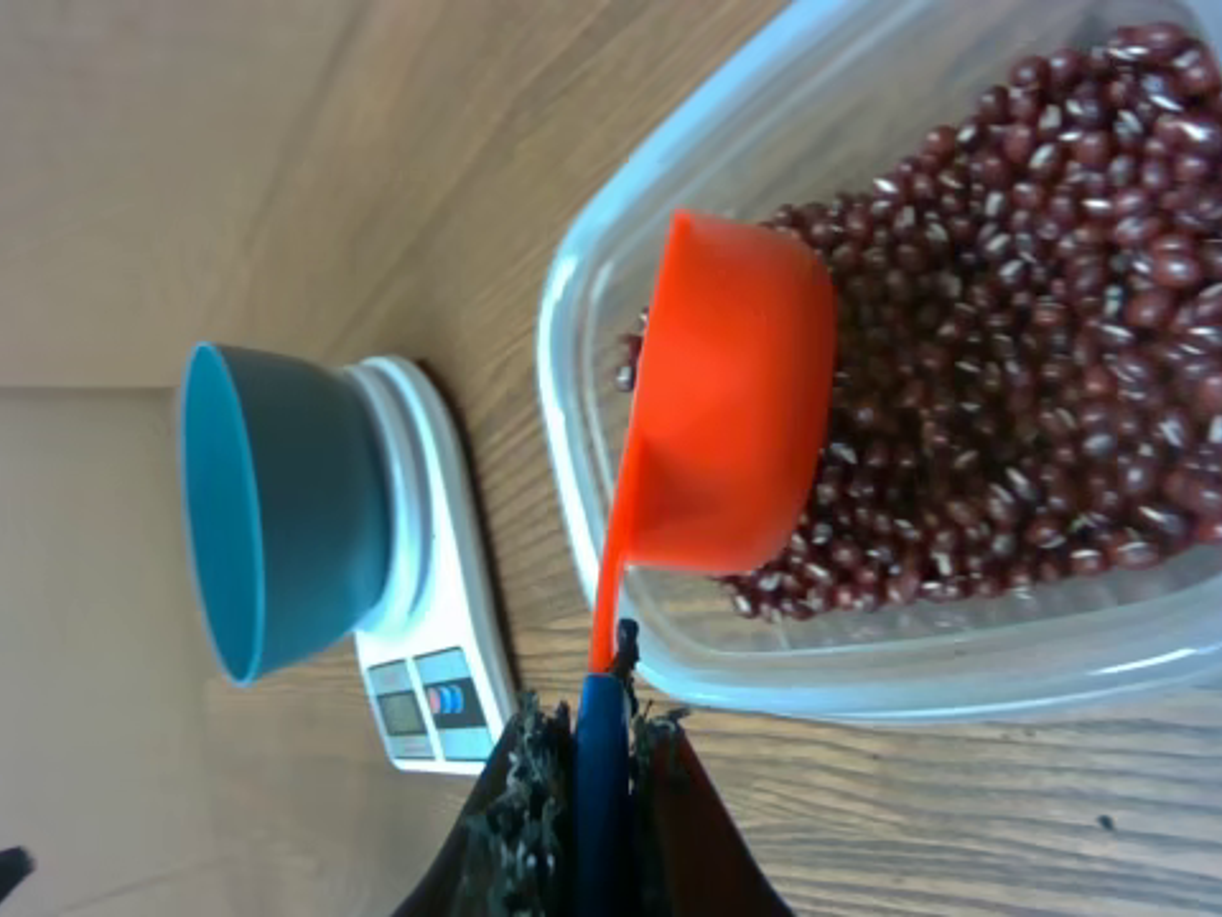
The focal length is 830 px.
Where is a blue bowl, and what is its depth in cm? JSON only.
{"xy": [286, 497], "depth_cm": 34.1}
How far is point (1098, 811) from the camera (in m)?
0.180
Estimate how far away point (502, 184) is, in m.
0.364
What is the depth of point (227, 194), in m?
0.665
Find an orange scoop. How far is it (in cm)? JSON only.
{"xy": [734, 390], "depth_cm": 12.9}
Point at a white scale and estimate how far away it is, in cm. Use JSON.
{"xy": [434, 666], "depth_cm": 40.7}
